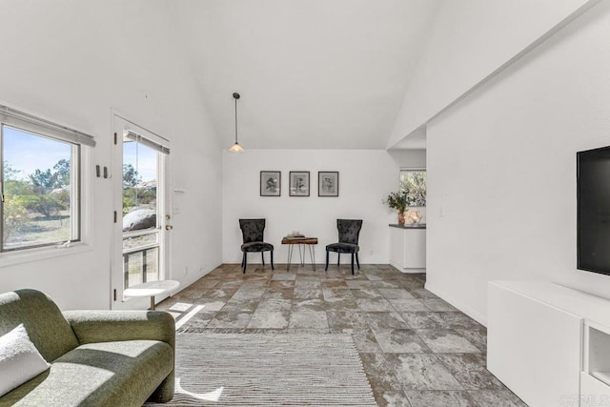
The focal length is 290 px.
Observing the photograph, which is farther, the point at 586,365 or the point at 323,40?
the point at 323,40

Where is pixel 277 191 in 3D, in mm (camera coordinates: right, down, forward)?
(-572, -261, 6125)

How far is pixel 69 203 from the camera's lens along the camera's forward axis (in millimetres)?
2375

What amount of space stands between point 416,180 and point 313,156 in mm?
2237

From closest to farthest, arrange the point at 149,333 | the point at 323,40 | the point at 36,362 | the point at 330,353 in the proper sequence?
the point at 36,362 → the point at 149,333 → the point at 330,353 → the point at 323,40

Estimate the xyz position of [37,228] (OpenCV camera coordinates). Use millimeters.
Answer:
(-1907, 177, 2076)

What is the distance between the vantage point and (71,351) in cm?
162

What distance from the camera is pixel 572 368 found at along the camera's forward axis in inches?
58.7

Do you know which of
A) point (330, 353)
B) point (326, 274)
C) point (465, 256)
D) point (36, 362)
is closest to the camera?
point (36, 362)

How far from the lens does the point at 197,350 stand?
2410mm

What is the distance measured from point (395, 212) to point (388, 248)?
767mm

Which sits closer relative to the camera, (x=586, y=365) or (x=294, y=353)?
(x=586, y=365)

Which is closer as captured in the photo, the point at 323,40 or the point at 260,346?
the point at 260,346

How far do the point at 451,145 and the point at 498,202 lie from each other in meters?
1.09

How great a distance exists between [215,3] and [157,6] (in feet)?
2.25

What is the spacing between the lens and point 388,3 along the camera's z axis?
3.61 m

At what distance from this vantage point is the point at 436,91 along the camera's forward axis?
3.62 metres

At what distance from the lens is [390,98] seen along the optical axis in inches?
192

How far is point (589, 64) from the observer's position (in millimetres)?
1840

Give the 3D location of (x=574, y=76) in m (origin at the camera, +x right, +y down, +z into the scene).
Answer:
(1.79, -0.84, 1.94)

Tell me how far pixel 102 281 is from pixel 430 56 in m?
4.52

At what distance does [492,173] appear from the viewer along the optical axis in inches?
109

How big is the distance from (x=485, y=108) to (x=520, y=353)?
2183mm
